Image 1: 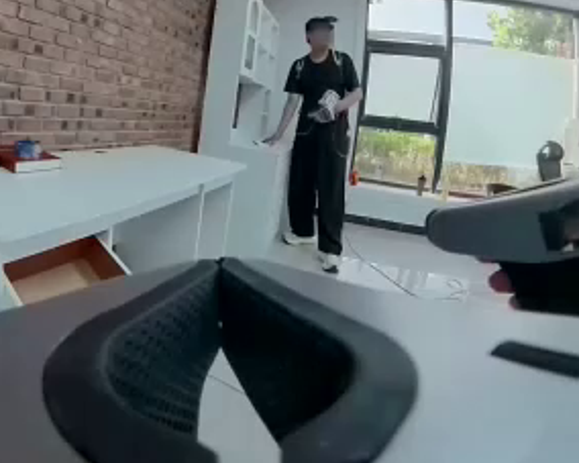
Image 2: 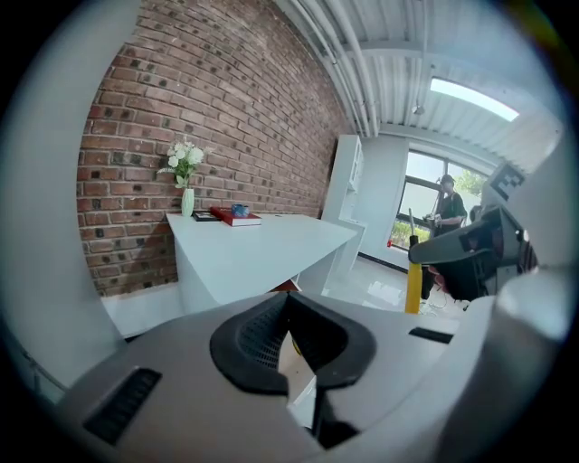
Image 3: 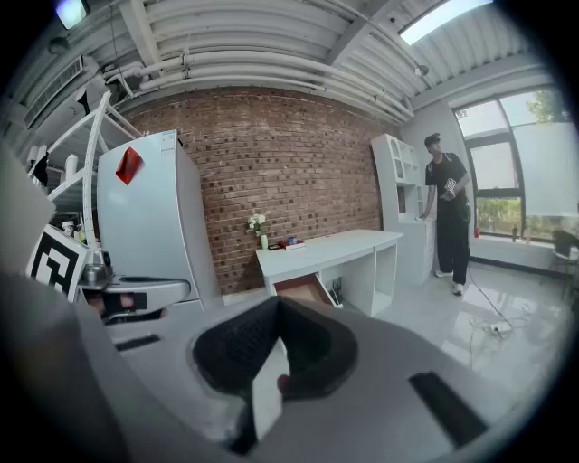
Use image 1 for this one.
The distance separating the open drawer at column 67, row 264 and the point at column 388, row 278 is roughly seven feet.
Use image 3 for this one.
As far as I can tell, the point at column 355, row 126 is five feet from the camera.
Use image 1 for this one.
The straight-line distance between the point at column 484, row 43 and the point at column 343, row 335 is thirteen feet.
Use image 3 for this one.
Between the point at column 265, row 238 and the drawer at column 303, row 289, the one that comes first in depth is the drawer at column 303, row 289.
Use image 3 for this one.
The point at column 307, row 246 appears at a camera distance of four feet.
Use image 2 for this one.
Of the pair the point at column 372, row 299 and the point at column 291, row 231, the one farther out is the point at column 372, row 299.
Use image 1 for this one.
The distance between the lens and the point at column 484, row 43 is nine feet.
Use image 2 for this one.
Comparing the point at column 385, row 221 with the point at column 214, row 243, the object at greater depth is the point at column 385, row 221.
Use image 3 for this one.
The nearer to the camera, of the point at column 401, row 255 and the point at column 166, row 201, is the point at column 166, row 201.
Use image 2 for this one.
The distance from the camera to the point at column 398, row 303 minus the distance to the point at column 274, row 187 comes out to one foot.
